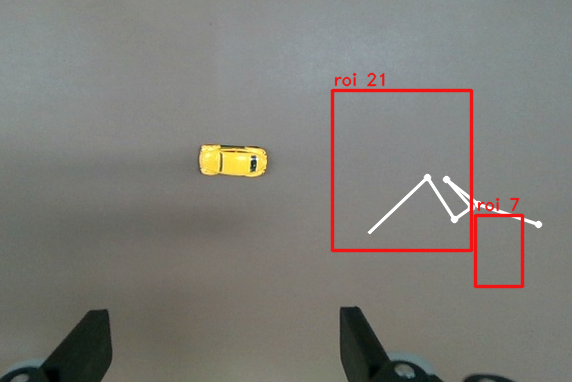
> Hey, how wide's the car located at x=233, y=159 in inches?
Somewhere near 1.8 in.
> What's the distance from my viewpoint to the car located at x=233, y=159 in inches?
It's roughly 23.3 in from the lens.
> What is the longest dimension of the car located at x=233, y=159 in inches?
I'd say 4.1 in.
